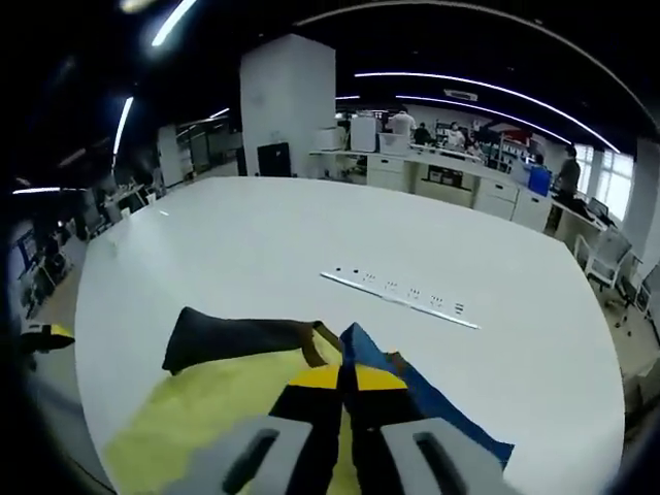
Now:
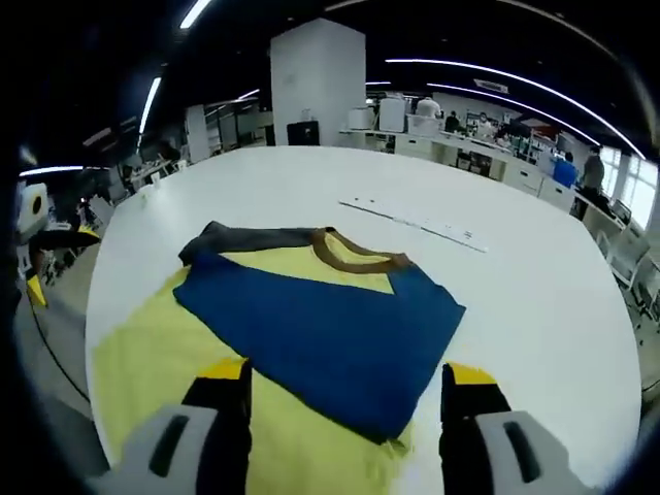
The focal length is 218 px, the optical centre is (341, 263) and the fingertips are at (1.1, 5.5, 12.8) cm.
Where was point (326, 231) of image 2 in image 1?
[313, 327]
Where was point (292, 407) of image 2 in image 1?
out of view
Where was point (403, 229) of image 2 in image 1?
[393, 310]
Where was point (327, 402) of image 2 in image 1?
out of view
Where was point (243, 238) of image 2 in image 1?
[226, 340]
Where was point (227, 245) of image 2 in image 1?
[210, 352]
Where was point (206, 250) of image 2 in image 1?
[189, 360]
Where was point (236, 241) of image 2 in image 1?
[219, 345]
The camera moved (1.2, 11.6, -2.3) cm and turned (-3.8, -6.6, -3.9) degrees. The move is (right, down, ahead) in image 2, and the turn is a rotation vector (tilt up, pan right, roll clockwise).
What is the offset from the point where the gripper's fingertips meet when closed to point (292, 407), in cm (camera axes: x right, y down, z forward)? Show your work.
In image 1: out of view, so can't triangulate
Estimated depth ≈ 13.7 cm
Right of the camera ≈ -3.8 cm
Down from the camera ≈ 11.0 cm
From the fingertips = (right, down, depth) - fingertips = (-3.8, 11.0, 13.7) - (1.1, 5.5, 12.8) = (-4.9, 5.5, 0.9) cm
If I closed now, would that point be between the fingertips? no
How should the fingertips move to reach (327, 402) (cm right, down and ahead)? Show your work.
In image 1: out of view, so can't triangulate
Estimated depth ≈ 14.0 cm
Right of the camera ≈ -1.1 cm
Down from the camera ≈ 10.5 cm
From the fingertips = (right, down, depth) - fingertips = (-1.1, 10.5, 14.0) - (1.1, 5.5, 12.8) = (-2.2, 5.0, 1.2) cm
If I closed now, would that point be between the fingertips? no
